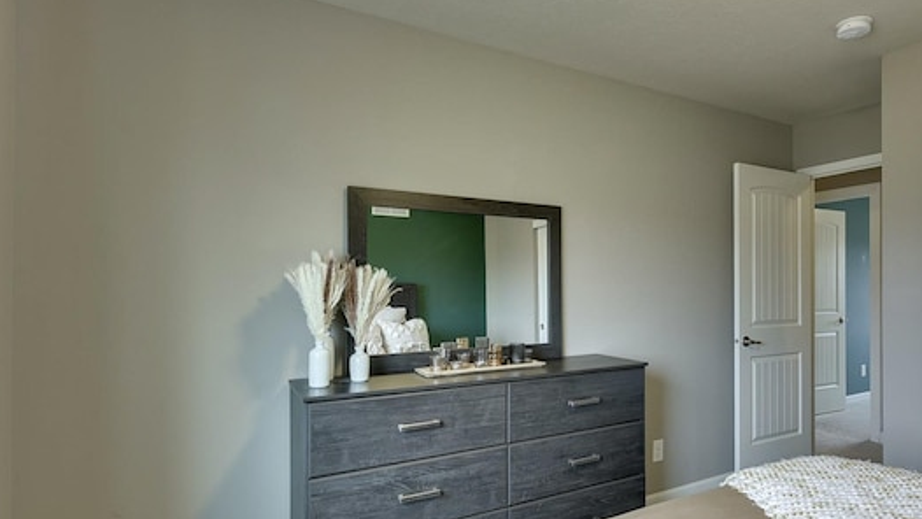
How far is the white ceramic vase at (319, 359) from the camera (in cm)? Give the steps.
Edges: (321, 338), (320, 389)
Physical size ≈ 18.6 cm
Size in pixels = √((321 - 320)² + (389 - 338)²) = 51 px
Focal length ≈ 550 px
Depth = focal length · physical size / size in pixels = 550 · 18.6 / 51 = 200.6 cm
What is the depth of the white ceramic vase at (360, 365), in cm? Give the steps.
Edges: (359, 347), (359, 383)
Physical size ≈ 13.9 cm
Size in pixels = 383 - 347 = 36 px
Depth = focal length · physical size / size in pixels = 550 · 13.9 / 36 = 212.4 cm
